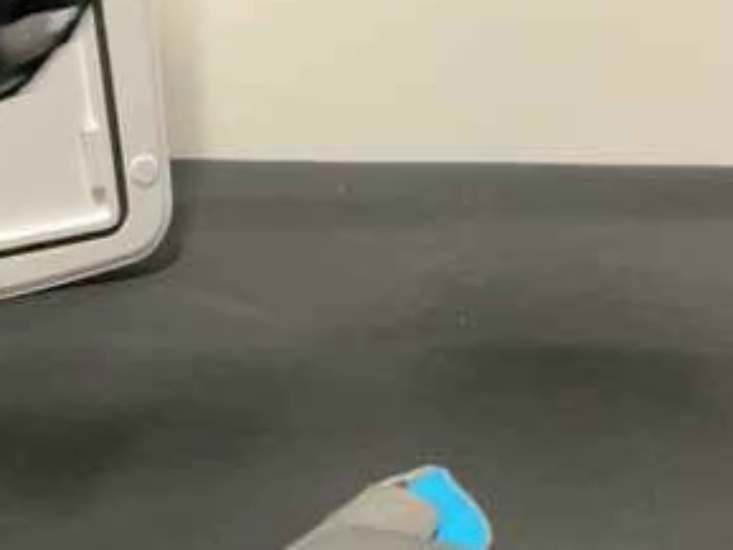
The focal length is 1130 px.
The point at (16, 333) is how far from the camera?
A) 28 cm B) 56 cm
B)
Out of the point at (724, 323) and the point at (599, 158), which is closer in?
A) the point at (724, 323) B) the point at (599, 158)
A)
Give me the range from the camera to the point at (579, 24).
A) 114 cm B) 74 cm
B)
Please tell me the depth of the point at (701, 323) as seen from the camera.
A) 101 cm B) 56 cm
B)
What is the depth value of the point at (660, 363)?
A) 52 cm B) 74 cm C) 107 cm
A)
